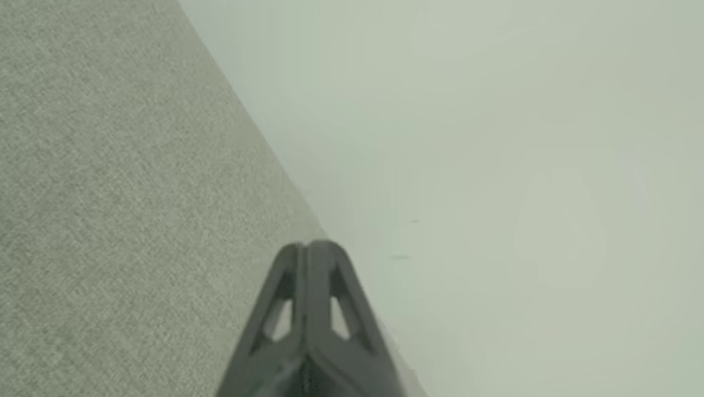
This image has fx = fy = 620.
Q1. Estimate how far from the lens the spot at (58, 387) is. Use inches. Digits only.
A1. 6.9

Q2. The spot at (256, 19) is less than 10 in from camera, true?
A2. No.

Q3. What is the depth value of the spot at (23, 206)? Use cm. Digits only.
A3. 19.4

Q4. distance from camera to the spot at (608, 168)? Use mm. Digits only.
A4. 624

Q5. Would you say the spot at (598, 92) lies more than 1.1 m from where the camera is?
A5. No.

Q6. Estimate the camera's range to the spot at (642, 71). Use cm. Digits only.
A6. 58.6

